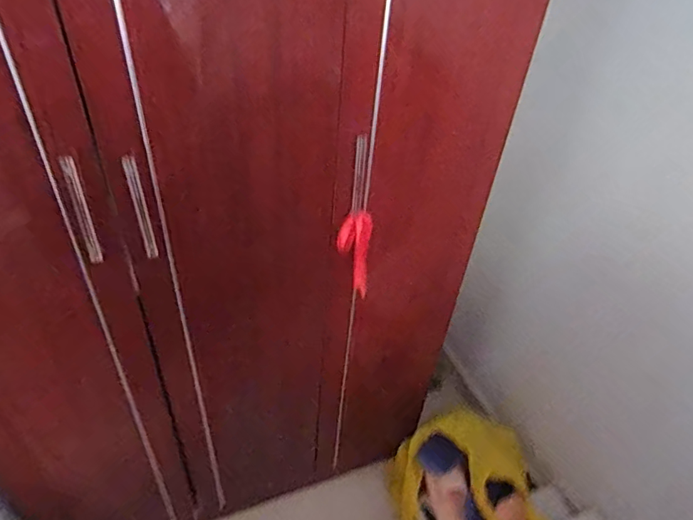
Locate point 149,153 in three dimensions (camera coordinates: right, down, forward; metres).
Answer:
(-0.266, -0.144, 0.646)

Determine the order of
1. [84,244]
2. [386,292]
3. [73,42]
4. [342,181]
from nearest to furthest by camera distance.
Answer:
[73,42] → [84,244] → [342,181] → [386,292]

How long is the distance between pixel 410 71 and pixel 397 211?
0.913 ft

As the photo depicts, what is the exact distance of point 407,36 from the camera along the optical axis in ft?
2.27

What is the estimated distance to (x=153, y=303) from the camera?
80.6 cm

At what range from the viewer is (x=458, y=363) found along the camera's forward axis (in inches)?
63.73

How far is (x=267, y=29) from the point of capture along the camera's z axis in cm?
62.1

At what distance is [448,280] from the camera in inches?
42.42

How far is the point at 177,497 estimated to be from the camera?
4.012ft

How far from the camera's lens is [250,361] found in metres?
0.99

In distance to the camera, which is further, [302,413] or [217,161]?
[302,413]

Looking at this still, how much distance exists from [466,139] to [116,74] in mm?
566

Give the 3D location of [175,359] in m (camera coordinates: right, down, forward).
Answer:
(-0.321, 0.188, 0.902)

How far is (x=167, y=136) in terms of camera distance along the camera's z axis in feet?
2.22

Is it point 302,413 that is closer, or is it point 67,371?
point 67,371

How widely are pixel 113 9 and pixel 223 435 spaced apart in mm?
907

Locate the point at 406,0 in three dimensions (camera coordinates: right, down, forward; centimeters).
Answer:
(8.0, -34.9, 64.3)

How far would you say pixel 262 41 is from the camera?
63.0 centimetres

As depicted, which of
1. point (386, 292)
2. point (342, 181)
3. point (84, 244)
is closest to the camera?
point (84, 244)

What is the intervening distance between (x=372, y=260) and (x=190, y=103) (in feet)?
1.62

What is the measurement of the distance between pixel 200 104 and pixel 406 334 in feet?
2.35

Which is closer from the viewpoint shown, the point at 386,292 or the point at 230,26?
the point at 230,26

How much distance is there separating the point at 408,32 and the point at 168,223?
0.46 metres
